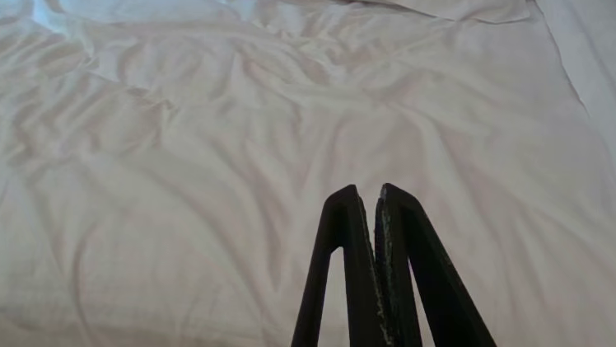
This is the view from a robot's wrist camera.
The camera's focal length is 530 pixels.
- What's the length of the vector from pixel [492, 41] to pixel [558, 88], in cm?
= 14.1
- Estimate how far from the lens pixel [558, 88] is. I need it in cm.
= 61.7
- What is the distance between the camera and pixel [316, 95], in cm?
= 60.9
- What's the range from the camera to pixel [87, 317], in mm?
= 410
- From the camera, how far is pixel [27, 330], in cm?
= 42.0
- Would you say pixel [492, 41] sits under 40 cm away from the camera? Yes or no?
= no
